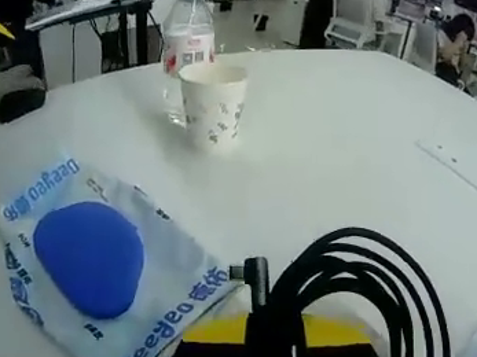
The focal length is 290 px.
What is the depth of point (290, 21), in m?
3.784
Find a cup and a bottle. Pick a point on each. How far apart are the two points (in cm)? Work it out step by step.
Cup: pixel (213, 87), depth: about 24.6 cm
Bottle: pixel (190, 37), depth: about 26.8 cm
Offset in the image plane: about 7.7 cm
Depth offset = 26.8 - 24.6 = 2.2 cm
Distance = sqrt(offset in the image plane^2 + depth offset^2) = sqrt(7.7^2 + 2.2^2) = 8.0 cm
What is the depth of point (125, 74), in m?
0.456
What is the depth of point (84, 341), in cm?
12.6
